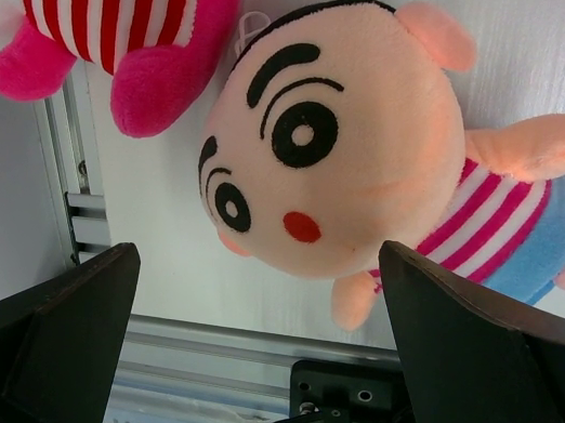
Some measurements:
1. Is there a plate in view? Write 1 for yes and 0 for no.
0
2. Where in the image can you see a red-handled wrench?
not in the image
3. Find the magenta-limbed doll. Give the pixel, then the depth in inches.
(x=119, y=3), 6.8 inches
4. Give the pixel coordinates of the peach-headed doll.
(x=336, y=144)
